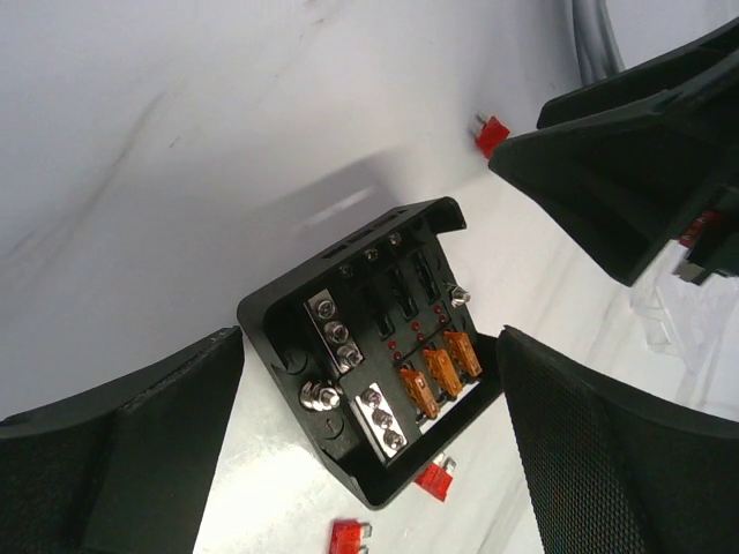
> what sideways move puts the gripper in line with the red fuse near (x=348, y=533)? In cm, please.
left 0.3 centimetres
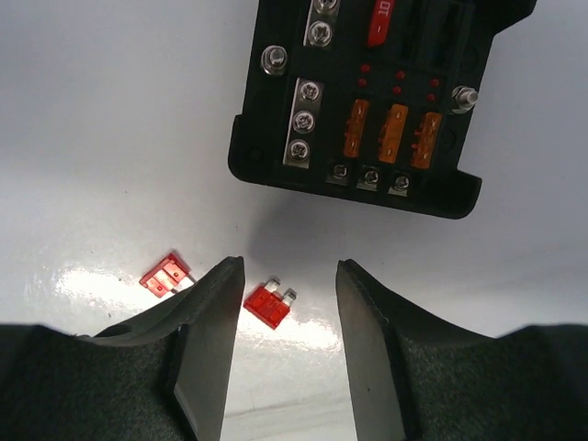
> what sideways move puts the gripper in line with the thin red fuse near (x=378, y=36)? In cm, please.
right 3.2 centimetres
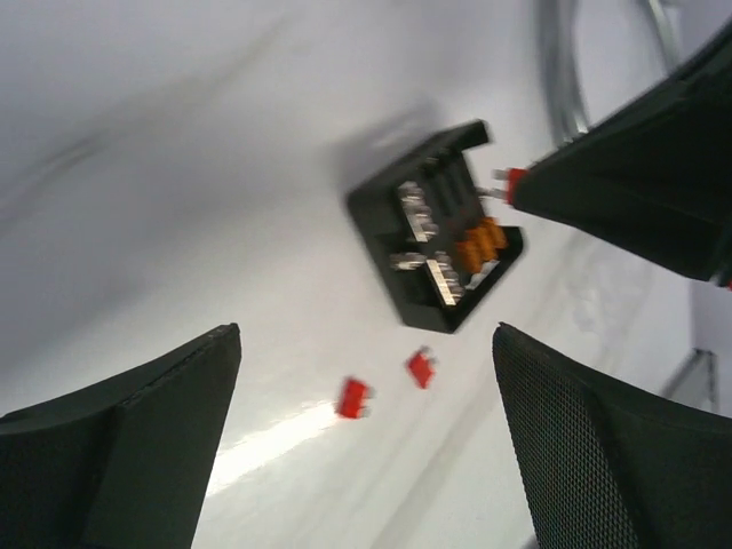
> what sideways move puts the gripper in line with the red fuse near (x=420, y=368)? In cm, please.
right 3.8 centimetres
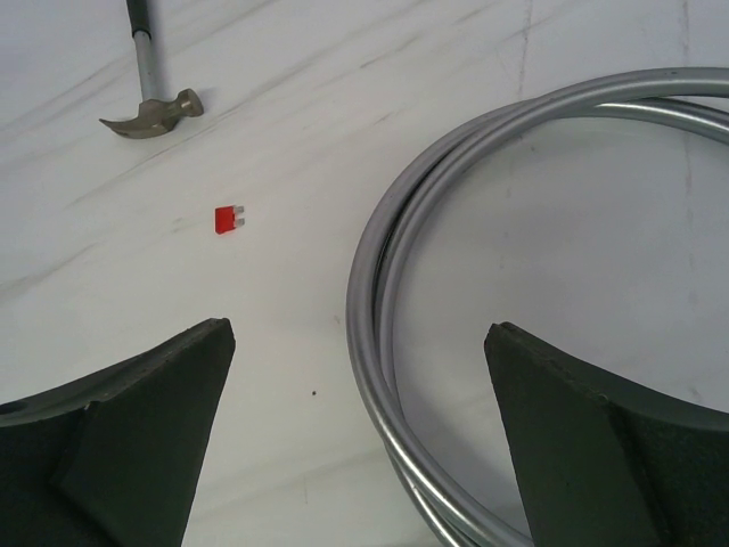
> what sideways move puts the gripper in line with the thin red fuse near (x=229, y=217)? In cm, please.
left 8.9 centimetres
